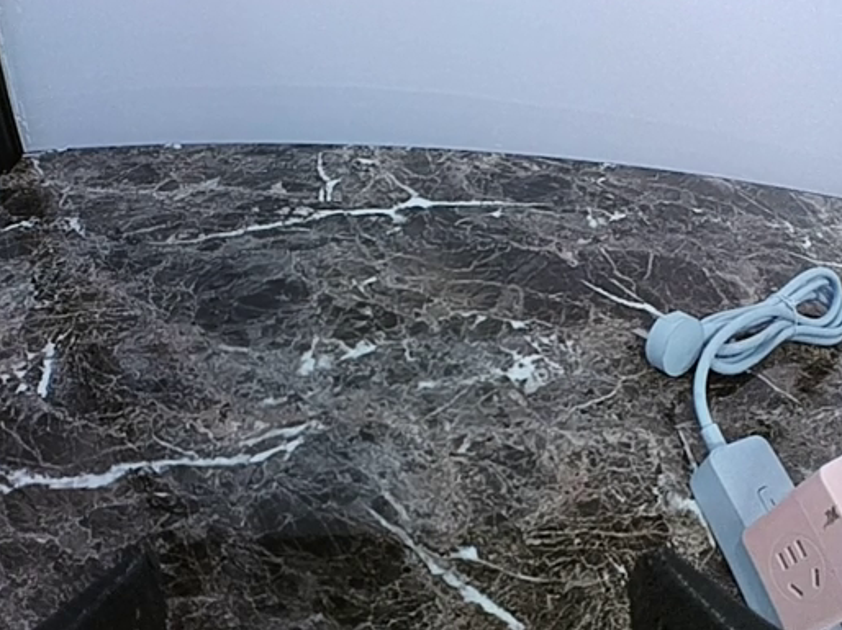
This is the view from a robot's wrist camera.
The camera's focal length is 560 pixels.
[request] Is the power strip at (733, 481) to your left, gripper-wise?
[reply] no
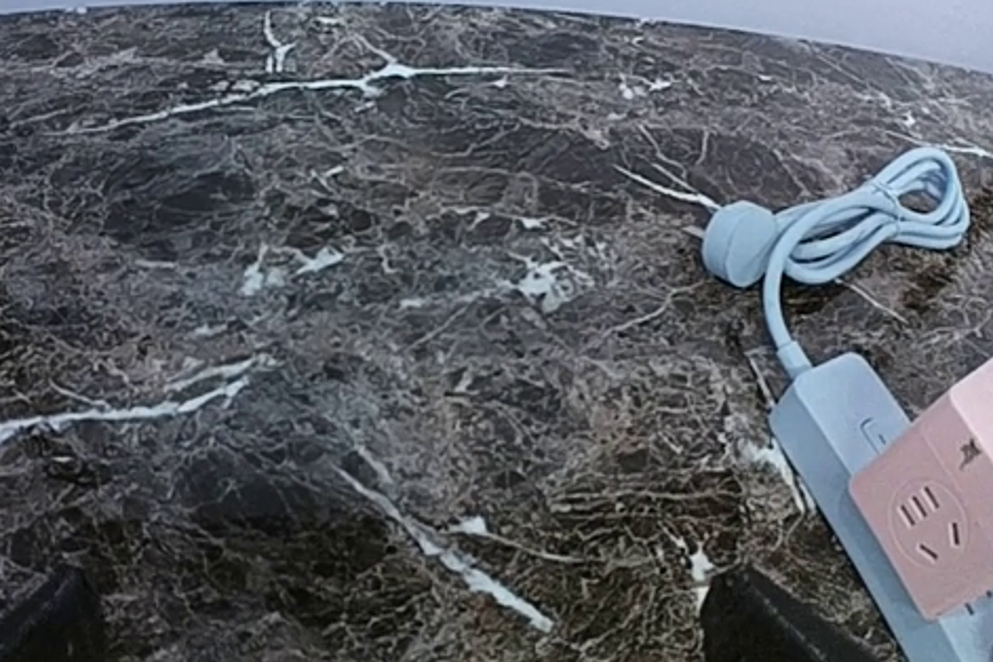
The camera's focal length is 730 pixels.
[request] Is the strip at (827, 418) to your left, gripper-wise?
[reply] no
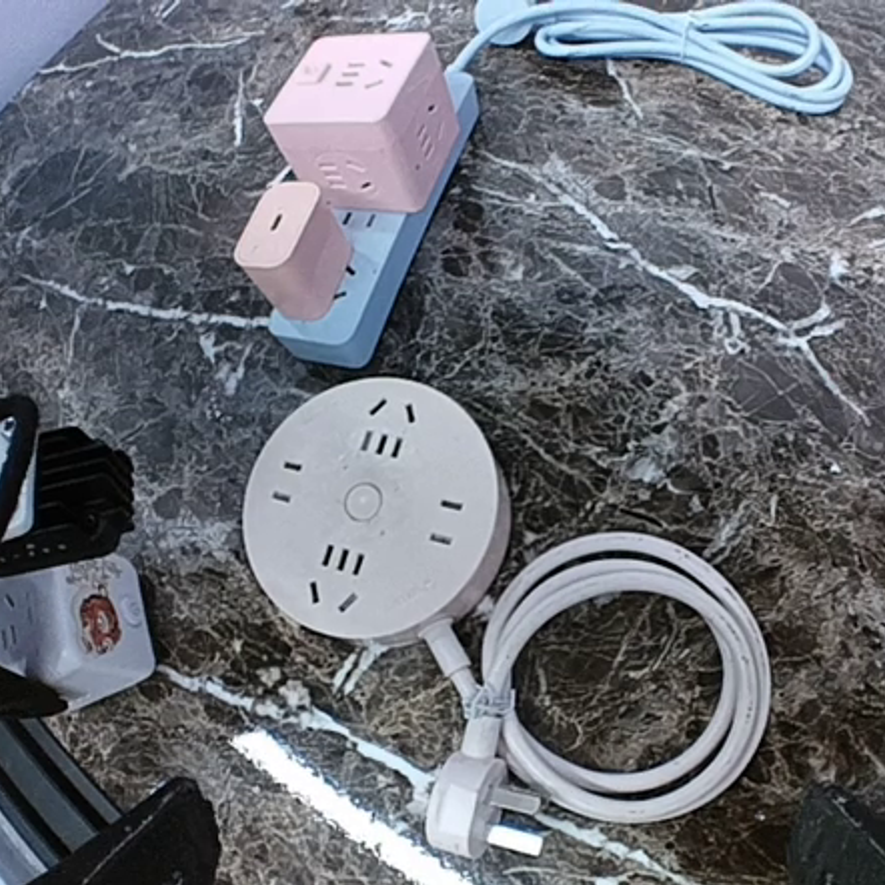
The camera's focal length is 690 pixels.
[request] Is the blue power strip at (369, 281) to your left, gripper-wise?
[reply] yes
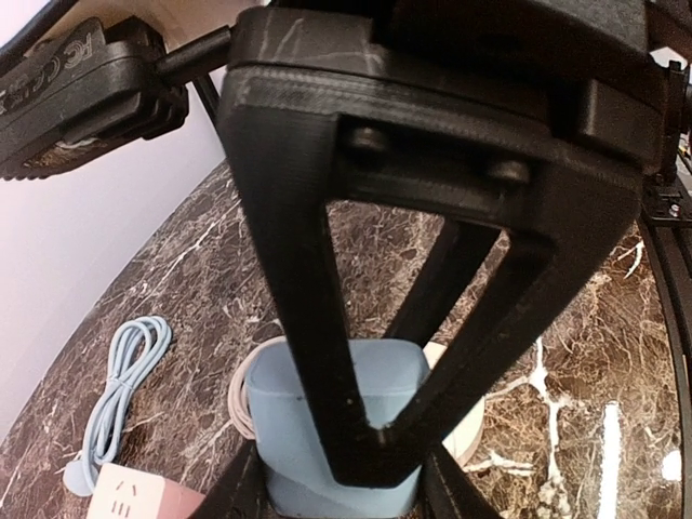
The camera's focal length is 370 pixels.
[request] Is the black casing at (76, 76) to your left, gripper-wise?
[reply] yes
